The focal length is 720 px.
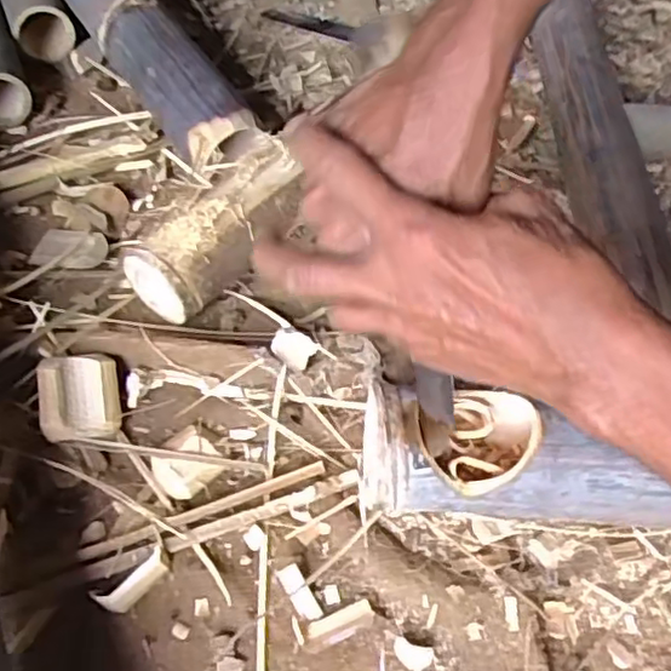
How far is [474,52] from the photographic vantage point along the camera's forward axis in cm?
29.8

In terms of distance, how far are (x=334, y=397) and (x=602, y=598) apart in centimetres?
19.8

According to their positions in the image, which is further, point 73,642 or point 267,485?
point 267,485

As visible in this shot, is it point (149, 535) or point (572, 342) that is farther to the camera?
point (149, 535)

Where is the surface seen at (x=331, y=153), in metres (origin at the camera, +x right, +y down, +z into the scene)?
(-0.002, -0.082, 0.322)

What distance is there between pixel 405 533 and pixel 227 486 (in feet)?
0.368

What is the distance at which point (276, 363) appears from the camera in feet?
1.560

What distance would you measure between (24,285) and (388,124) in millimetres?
308

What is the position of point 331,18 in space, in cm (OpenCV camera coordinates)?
(-0.5, -33.2, 74.6)

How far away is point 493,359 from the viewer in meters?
0.311

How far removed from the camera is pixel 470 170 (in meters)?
0.322

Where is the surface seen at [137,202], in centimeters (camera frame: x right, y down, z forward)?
(-16.0, -10.7, 57.1)

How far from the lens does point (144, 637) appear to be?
0.396m

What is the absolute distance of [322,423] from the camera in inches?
18.67

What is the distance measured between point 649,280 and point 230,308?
0.938 ft

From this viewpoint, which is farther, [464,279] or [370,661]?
[370,661]

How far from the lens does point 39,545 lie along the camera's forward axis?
1.362ft

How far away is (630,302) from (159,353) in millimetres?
304

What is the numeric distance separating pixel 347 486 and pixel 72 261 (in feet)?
0.850

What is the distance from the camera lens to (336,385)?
0.489 meters

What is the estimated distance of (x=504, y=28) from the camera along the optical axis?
29.6cm

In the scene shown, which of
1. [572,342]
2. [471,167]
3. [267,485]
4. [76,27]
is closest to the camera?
[572,342]

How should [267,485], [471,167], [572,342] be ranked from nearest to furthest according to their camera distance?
[572,342]
[471,167]
[267,485]
